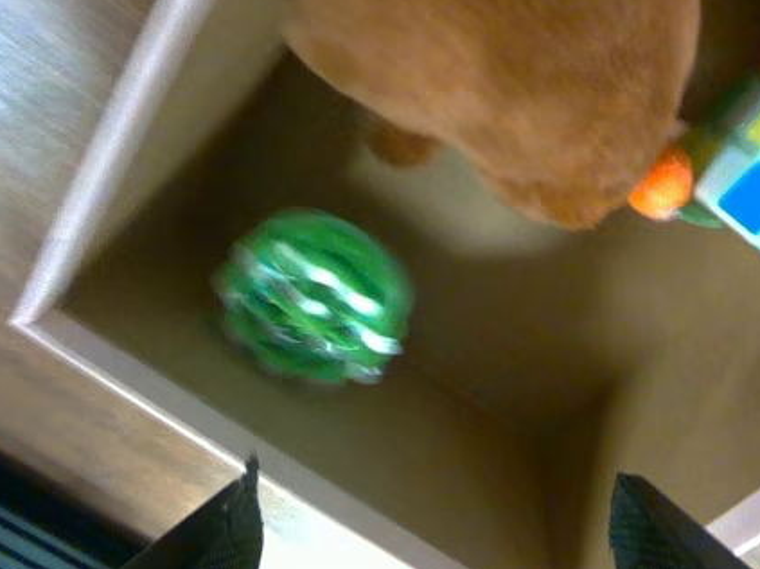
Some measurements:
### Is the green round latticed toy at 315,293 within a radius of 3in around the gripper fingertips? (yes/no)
no

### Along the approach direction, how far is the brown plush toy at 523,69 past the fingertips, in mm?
Approximately 69mm.

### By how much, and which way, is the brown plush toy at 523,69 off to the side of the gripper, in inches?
Estimate: 0.9in to the right.

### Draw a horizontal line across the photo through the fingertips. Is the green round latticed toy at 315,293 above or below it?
The green round latticed toy at 315,293 appears above the fingertips in the photo.

